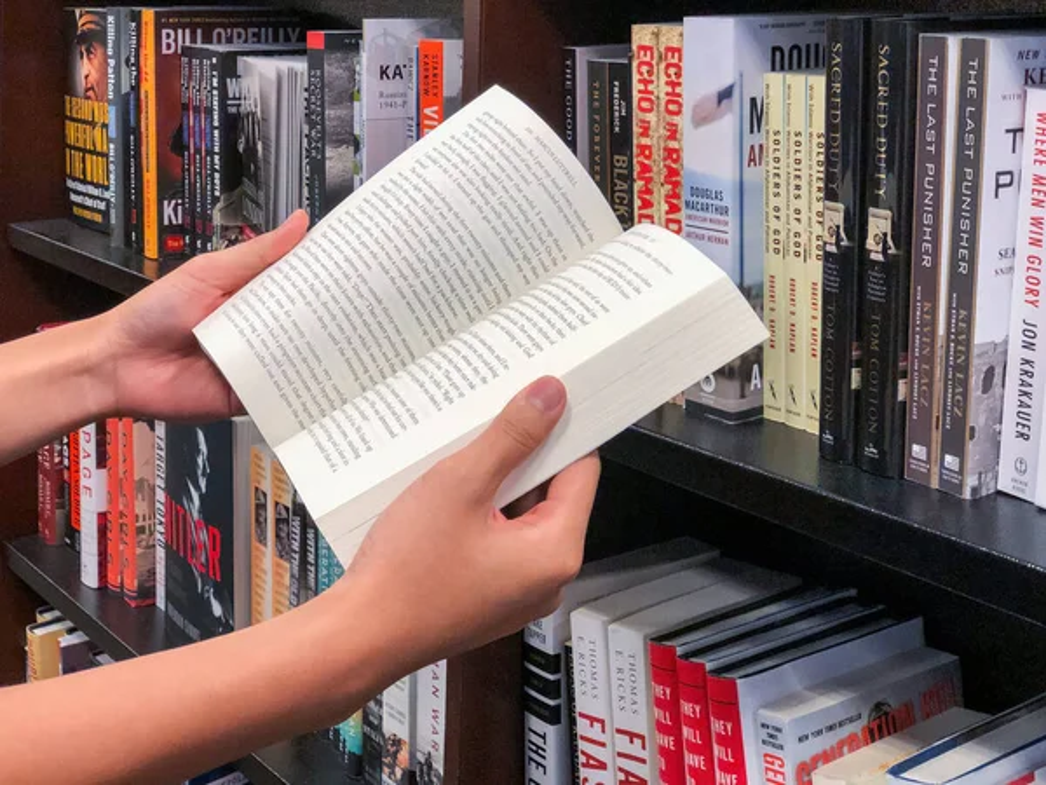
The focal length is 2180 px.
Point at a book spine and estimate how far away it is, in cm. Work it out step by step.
Pixel: (963, 266)
Edge pixels: (952, 492), (973, 39)
Size in pixels = √((973 − 952)² + (492 − 39)²) = 453 px
Actual size ≈ 23.0 cm
Depth = focal length × actual size / size in pixels = 2180 × 23.0 / 453 = 110.7 cm
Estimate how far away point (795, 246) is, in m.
1.21
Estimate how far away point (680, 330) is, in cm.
107.5
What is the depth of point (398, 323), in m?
1.17
